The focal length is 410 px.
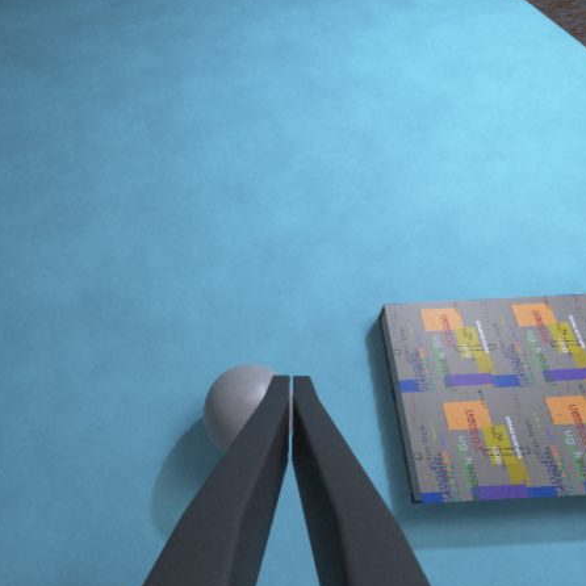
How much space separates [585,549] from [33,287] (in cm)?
41.8

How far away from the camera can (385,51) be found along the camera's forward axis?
474mm

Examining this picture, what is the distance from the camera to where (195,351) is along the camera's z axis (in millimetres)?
303

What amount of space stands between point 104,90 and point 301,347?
369mm

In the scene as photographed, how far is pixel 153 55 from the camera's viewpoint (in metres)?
0.47

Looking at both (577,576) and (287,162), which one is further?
(287,162)

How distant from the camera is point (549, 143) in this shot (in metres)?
0.41

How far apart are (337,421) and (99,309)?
200mm

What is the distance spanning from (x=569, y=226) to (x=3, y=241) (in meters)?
0.49

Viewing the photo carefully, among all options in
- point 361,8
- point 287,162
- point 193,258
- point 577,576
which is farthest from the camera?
point 361,8

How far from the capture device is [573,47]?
47.8 cm

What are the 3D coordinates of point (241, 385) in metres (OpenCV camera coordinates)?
(-0.030, 0.053, 0.236)

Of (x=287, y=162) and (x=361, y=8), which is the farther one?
(x=361, y=8)

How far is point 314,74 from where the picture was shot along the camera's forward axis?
0.46m

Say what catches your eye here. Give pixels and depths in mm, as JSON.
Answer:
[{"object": "book", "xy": [519, 394], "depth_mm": 269}, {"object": "ball", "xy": [235, 402], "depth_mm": 231}]

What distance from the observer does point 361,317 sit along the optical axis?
31.7cm

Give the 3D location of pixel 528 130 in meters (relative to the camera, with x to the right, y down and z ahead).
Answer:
(0.236, -0.162, 0.413)

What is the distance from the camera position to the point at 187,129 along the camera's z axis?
16.24 inches
